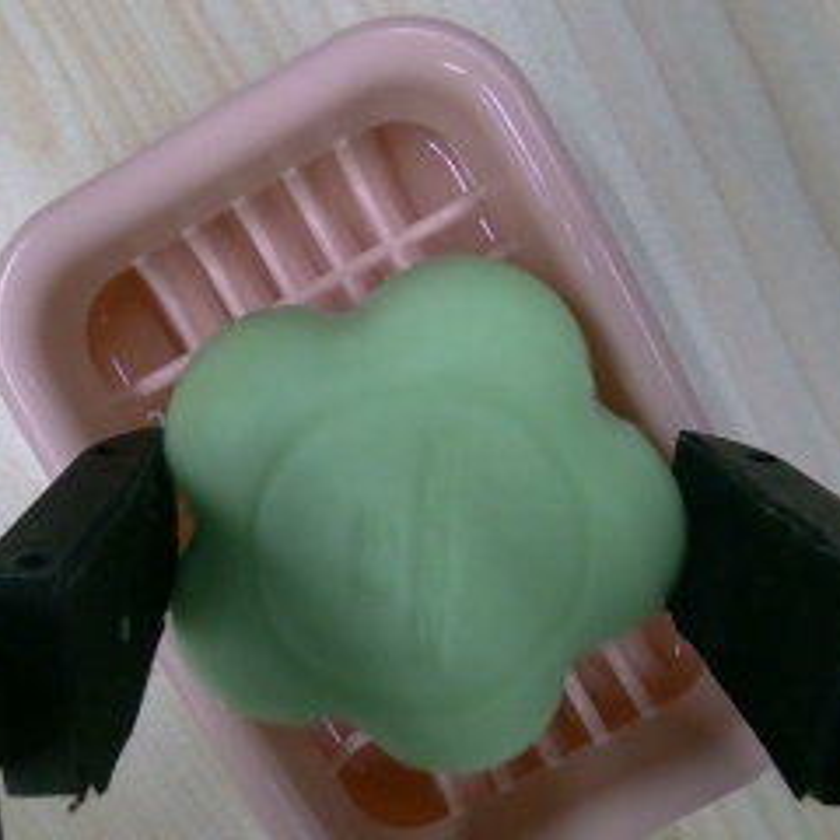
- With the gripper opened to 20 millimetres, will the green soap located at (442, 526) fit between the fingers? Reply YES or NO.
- NO
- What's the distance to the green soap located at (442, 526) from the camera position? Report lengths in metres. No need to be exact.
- 0.07 metres
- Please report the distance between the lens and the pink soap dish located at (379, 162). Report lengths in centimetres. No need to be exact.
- 12 centimetres
